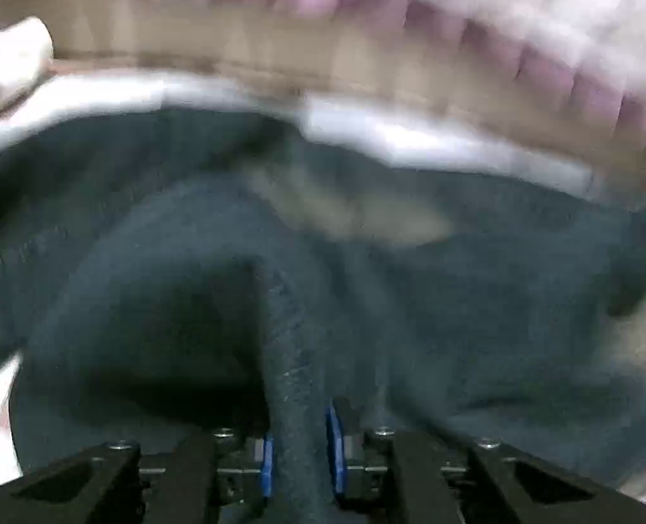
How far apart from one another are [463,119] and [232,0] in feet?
0.86

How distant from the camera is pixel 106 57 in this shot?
445mm

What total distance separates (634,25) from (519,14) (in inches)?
4.95

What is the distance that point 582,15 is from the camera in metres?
0.36

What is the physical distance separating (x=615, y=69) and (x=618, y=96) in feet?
0.11

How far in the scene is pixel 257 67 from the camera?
1.501 feet

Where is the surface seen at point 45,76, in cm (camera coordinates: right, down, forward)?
(-28.1, -19.9, 40.6)

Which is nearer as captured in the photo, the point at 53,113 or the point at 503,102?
the point at 53,113

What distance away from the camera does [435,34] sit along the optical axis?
408 mm

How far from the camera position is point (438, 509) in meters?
0.07

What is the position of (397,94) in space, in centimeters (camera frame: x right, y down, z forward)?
(7.7, -17.3, 46.6)

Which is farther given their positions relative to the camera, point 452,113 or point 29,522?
point 452,113

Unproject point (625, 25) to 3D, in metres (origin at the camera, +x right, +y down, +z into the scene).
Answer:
(0.298, -0.239, 0.356)

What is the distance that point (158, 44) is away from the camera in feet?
1.44

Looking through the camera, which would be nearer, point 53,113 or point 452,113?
point 53,113

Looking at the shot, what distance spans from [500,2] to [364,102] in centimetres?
17.2

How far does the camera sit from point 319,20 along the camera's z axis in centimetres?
41.1

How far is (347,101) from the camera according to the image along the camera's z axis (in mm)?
457

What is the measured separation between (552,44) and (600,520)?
0.45 meters

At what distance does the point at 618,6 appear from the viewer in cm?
34.5

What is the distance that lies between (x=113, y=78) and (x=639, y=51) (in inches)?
20.80
